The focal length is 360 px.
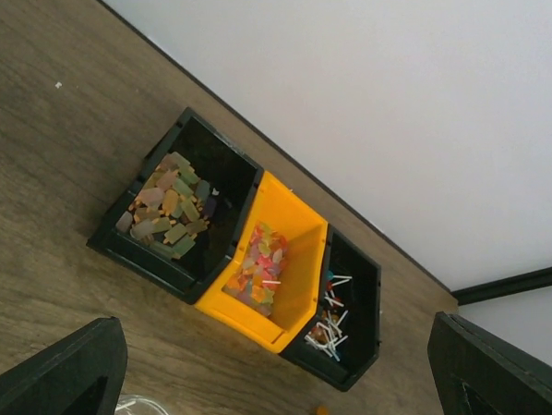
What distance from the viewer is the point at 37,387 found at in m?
0.06

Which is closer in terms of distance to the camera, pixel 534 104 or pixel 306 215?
pixel 306 215

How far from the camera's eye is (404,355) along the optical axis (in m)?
0.64

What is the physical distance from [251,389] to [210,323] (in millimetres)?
90

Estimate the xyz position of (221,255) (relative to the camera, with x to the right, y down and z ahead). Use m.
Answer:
(-0.056, 0.049, 0.370)

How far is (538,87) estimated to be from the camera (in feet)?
1.66

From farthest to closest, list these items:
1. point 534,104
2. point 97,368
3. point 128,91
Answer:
point 534,104, point 128,91, point 97,368

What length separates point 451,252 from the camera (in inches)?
31.92

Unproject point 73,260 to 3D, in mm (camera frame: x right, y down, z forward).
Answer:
(-192, 50, 340)

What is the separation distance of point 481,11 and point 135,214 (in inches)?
19.16

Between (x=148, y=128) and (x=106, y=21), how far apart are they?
0.17 metres

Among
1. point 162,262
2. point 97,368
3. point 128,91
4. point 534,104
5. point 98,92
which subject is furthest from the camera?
point 534,104

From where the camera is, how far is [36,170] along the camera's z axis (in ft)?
1.15

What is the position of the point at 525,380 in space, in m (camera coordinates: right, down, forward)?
(0.042, 0.029, 0.060)

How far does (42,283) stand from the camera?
12.41 inches

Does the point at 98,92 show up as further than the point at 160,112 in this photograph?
No

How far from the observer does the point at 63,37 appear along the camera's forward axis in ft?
1.41

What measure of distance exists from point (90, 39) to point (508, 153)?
2.138ft

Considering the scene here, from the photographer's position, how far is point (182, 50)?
55.5 cm

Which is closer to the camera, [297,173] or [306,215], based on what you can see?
[306,215]

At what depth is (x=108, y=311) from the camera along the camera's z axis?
34.2 cm

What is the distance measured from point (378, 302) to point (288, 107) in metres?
0.34

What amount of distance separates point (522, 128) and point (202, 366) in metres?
0.57
